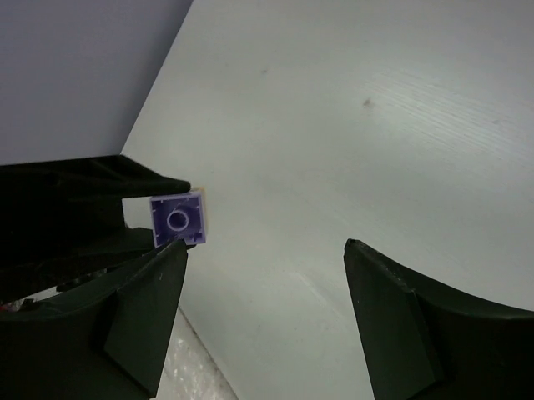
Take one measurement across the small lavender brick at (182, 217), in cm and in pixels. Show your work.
Physical size ≈ 3.1 cm
Edge pixels: (152, 220), (203, 216)
Size in pixels = √((203 − 152)² + (220 − 216)²) = 51 px
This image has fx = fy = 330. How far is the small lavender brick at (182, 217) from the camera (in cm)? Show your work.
Distance from the camera = focal length × physical size / size in pixels = 330 × 3.1 / 51 = 20.1 cm
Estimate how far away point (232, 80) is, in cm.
57.0
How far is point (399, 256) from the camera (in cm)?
36.8
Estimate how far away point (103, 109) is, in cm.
73.0
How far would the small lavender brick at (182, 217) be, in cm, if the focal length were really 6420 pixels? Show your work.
Distance from the camera = focal length × physical size / size in pixels = 6420 × 3.1 / 51 = 390.2 cm
